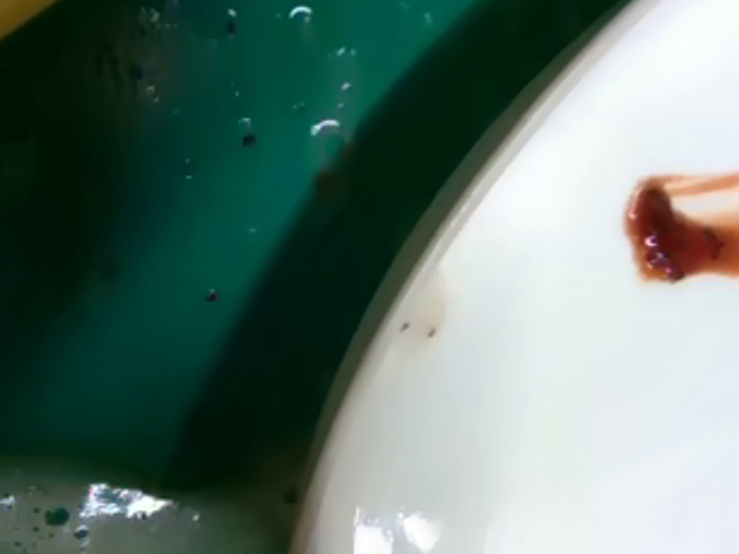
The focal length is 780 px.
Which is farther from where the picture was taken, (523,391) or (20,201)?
(523,391)

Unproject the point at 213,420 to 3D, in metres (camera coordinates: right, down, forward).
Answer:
(-0.020, 0.018, 0.095)

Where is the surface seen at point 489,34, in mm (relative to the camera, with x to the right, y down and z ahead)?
(13, -26, 88)

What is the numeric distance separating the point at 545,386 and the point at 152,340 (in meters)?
0.050

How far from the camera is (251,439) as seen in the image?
0.322 ft

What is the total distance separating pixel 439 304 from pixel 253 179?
0.026 m

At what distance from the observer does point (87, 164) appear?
7.9cm

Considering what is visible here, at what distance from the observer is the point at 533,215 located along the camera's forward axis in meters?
0.094

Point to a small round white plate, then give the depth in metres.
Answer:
(667,417), 0.112 metres

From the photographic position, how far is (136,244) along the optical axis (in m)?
0.084

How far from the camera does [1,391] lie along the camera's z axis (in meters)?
0.085

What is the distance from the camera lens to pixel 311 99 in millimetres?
84

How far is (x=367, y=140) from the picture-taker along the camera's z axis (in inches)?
3.44

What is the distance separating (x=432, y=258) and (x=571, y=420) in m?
0.032

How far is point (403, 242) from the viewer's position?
0.093 m

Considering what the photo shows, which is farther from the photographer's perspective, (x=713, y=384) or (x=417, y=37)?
(x=713, y=384)

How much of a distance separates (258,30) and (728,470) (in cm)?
9.2
